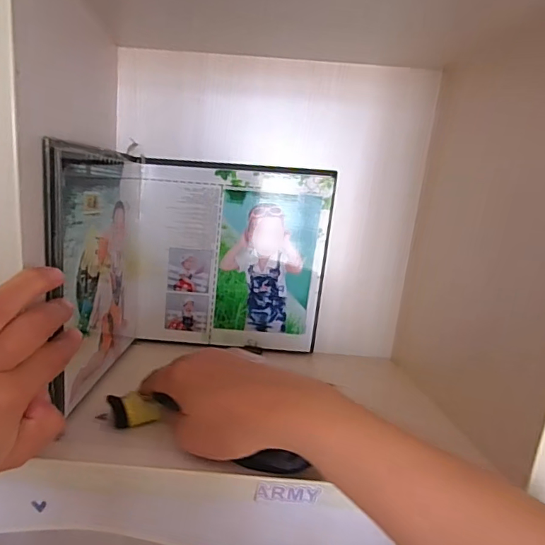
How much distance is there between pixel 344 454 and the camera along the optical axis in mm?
255

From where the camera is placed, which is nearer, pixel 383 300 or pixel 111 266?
pixel 111 266

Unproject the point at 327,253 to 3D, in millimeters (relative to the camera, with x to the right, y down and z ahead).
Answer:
(54, -18, 546)

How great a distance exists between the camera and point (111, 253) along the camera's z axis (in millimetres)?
405

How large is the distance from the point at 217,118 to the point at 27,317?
0.320 m

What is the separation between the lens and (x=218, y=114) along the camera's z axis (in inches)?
19.89

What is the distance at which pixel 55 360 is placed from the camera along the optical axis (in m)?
0.277

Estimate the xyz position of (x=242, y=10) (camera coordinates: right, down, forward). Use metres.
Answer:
(-0.034, -0.237, 0.464)

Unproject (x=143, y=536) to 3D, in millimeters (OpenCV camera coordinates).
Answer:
(-87, 177, 294)

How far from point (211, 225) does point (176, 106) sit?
122 millimetres

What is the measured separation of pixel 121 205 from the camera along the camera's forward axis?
1.384 feet

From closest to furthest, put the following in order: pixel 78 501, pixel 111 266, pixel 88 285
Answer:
pixel 78 501 < pixel 88 285 < pixel 111 266

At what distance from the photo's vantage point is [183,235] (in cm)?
50.0

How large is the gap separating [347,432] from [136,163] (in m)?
0.335

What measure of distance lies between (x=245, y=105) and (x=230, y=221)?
11.7 cm

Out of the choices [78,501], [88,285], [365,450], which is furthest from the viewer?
[88,285]

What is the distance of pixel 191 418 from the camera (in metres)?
0.288

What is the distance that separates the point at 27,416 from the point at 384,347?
0.408 metres

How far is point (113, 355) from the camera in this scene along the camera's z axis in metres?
0.432

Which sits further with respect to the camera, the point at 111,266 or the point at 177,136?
the point at 177,136

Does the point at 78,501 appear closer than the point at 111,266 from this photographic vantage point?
Yes

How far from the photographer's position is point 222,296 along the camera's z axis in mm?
516

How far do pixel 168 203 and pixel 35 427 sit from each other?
28.6cm
